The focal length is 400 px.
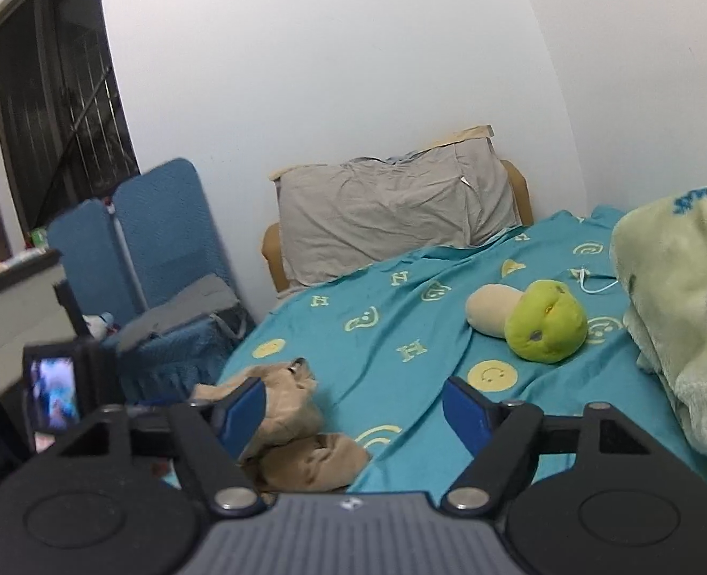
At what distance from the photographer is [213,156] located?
4.243 feet

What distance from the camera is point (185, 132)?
4.177 ft

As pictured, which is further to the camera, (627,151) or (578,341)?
(627,151)

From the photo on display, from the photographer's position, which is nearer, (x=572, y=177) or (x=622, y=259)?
(x=622, y=259)

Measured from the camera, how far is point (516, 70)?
3.684 feet

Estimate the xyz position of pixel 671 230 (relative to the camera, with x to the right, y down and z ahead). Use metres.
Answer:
(0.306, -0.056, 0.289)

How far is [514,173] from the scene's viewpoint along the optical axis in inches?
44.57

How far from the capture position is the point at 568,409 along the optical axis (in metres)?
0.401

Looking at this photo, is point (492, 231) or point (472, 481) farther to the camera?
point (492, 231)

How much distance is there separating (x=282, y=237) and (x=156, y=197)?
1.832 ft

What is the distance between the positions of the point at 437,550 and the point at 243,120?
4.601 ft

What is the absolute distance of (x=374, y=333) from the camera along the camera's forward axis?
0.684m

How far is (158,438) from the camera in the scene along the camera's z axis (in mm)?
79

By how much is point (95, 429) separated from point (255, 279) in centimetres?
137.5

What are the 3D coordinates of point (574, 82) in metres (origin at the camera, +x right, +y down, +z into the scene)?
(0.718, -0.669, 1.022)

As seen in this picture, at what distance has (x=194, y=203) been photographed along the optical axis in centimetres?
133.1

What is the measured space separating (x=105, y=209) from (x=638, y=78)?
72.14 inches
